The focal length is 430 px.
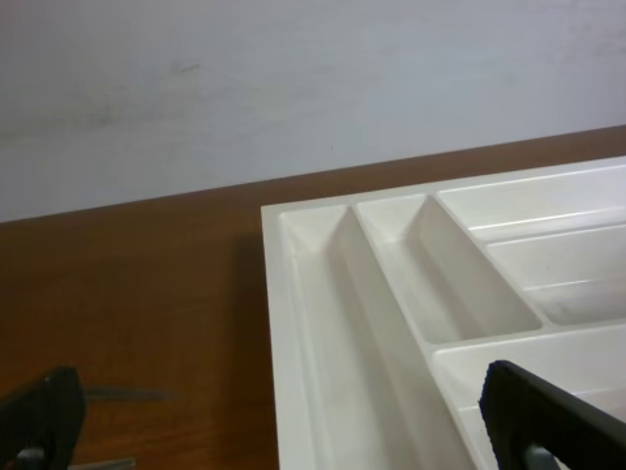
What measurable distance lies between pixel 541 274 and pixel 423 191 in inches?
5.24

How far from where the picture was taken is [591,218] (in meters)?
0.457

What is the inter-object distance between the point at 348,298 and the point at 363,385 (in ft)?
0.306

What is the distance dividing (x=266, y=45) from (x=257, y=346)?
386 mm

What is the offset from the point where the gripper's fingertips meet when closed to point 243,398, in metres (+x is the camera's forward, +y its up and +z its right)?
(0.198, -0.081, -0.042)

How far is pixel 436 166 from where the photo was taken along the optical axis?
0.599m

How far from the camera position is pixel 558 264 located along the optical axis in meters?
0.369

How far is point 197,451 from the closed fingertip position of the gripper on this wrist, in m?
0.207

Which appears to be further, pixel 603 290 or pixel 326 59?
pixel 326 59

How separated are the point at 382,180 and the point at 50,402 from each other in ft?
1.720

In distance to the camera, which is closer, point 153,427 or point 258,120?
point 153,427

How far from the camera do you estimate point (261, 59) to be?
0.540 meters

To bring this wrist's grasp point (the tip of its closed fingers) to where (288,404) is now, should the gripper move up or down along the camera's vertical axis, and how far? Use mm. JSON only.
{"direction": "down", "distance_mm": 56}

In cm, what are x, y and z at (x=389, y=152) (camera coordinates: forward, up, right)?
(62.7, 12.1, 11.0)

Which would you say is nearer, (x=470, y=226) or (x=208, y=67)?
(x=470, y=226)

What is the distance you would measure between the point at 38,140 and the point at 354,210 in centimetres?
42.8

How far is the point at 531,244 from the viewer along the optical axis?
36.0 centimetres

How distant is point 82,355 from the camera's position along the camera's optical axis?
1.106ft

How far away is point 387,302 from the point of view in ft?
1.043

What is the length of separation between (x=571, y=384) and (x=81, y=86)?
23.15 inches

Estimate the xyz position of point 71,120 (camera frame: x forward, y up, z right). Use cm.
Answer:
(53.0, 14.9, -31.5)

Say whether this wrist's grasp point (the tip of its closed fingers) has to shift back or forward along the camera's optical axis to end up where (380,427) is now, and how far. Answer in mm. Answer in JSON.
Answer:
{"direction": "forward", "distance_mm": 173}

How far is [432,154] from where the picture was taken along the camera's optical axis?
632 millimetres

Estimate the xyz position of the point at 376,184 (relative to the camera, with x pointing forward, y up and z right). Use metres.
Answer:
(0.563, 0.066, 0.082)

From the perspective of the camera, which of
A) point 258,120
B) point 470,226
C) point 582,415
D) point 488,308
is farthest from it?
point 258,120

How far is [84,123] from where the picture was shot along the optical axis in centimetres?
53.4

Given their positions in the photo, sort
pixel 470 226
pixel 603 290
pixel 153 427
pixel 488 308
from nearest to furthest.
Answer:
pixel 153 427 < pixel 488 308 < pixel 603 290 < pixel 470 226
